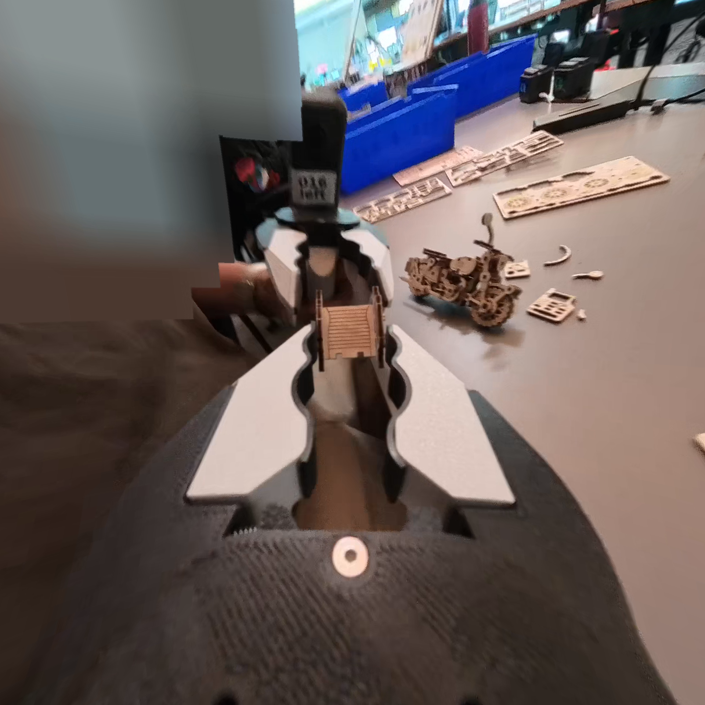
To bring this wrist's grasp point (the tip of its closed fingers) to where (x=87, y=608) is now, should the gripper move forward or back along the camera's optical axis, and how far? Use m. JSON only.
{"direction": "back", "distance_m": 0.106}

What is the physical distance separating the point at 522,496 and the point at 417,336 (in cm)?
23.1

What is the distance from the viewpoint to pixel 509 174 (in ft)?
1.555

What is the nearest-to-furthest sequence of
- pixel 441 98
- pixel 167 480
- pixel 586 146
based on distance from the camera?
pixel 167 480 < pixel 586 146 < pixel 441 98

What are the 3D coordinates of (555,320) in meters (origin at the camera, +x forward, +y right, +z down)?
(0.245, 0.168, -0.026)

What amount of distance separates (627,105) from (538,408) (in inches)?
23.66

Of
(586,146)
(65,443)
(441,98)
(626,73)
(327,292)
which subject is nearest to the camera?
(65,443)

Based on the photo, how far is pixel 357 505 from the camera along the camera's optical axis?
20.1 centimetres

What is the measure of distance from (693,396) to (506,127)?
2.292ft

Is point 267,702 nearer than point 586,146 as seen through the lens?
Yes

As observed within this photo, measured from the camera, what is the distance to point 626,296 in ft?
0.796

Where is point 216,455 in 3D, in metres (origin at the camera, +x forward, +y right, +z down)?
(0.071, -0.033, 0.025)

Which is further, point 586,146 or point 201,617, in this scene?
point 586,146

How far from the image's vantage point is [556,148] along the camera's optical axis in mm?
484

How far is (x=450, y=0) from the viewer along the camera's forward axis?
3958 mm

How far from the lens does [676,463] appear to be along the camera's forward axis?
159mm

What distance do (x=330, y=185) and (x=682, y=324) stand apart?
0.290m

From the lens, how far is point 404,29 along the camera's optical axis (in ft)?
4.017

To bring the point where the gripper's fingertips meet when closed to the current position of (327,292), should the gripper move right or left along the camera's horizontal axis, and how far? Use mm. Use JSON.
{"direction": "left", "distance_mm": 22}

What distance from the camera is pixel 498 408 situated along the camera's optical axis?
21.1 cm

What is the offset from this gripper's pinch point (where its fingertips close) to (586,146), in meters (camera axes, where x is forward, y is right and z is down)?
(0.300, 0.358, -0.301)

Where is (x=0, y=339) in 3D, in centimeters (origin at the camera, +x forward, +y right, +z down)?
(14.2, -16.9, -0.6)

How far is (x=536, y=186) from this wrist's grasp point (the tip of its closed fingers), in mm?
431

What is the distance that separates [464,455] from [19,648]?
0.596 feet

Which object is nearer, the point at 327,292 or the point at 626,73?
the point at 327,292

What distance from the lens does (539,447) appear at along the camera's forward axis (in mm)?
186

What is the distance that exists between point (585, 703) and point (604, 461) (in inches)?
6.98
